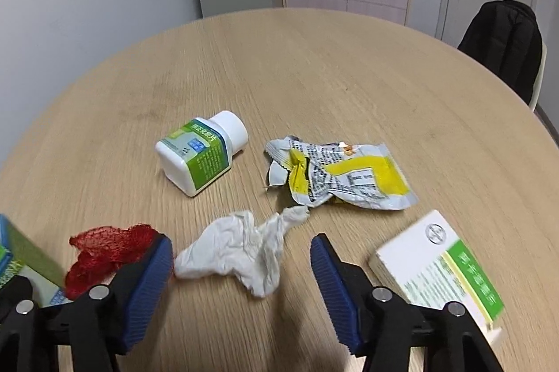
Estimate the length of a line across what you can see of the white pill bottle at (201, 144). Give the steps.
Actual size ≈ 4.8 cm
Endpoints: (185, 124), (223, 173)
Size in pixels = √((223 - 185)² + (173 - 124)²) = 62 px
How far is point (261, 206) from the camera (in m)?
0.199
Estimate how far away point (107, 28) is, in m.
0.759
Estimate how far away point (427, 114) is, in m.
0.251
